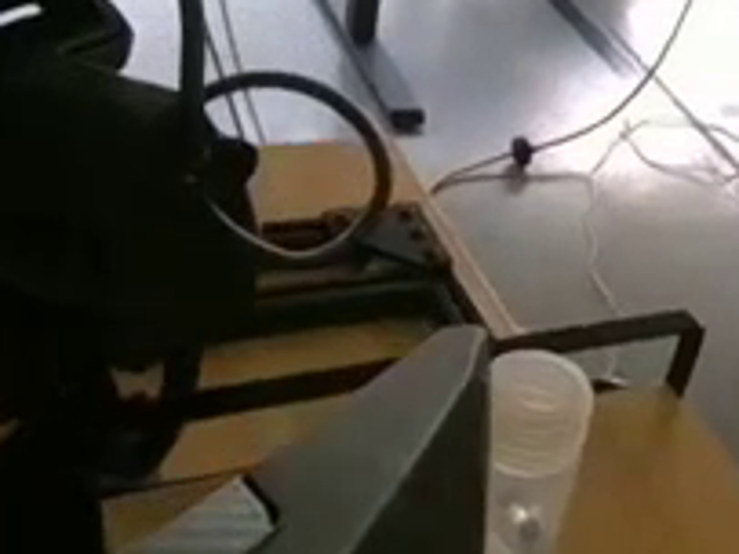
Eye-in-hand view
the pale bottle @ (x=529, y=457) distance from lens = 33.4 cm
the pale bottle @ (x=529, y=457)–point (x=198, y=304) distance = 11.3 cm
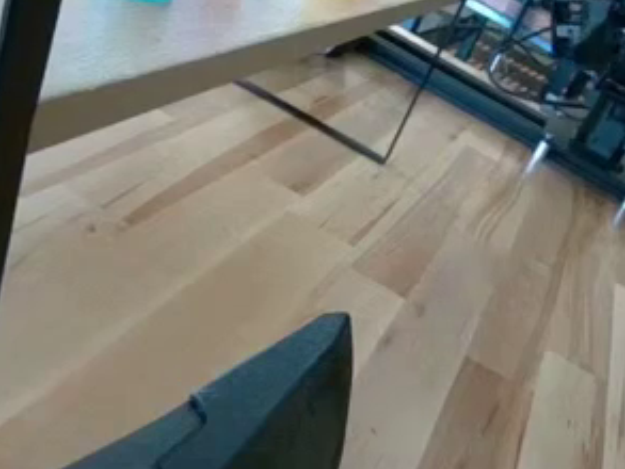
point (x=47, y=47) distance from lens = 12.7 cm
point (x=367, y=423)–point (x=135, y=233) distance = 14.9 cm
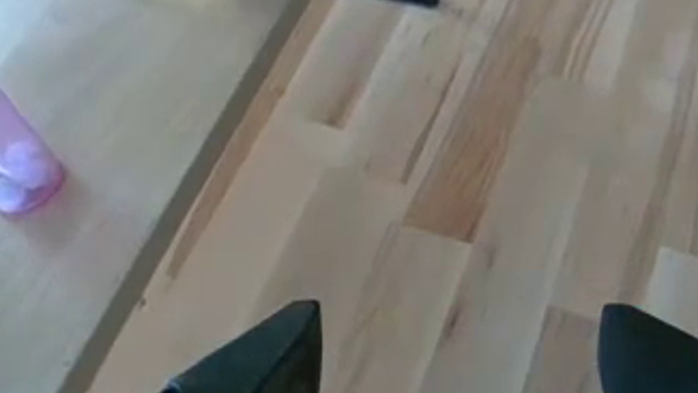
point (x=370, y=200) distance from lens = 37.0 cm
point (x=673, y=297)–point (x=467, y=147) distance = 13.2 cm
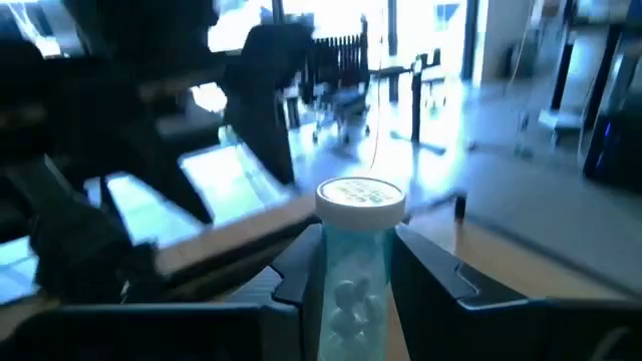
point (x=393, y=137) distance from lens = 323.9 cm
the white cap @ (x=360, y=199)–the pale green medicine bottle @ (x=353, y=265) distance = 1.9 cm
